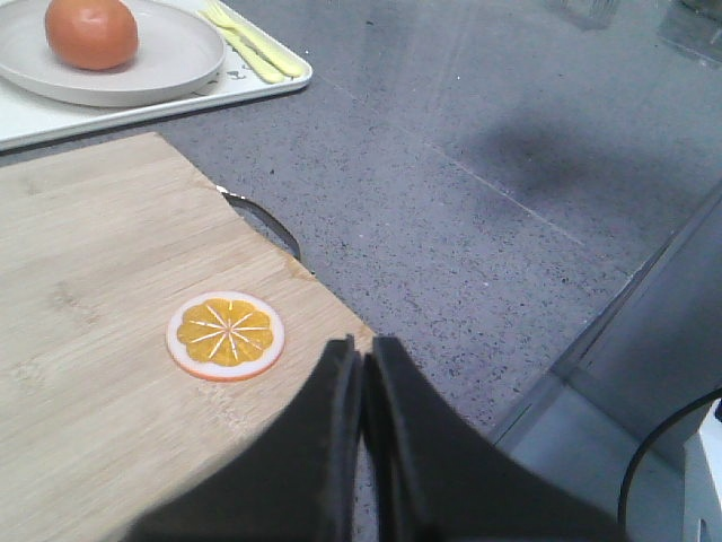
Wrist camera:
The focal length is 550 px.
Q: The spot at x=23, y=409 is less than 100 millimetres from camera, true?
A: no
Q: Quick one: depth of the spot at x=140, y=73?
A: around 499 millimetres
Q: Looking at this photo, what's the depth of the spot at x=369, y=88?
A: around 579 millimetres
Q: How far from the camera would you say the spot at x=529, y=87 is?
A: around 672 millimetres
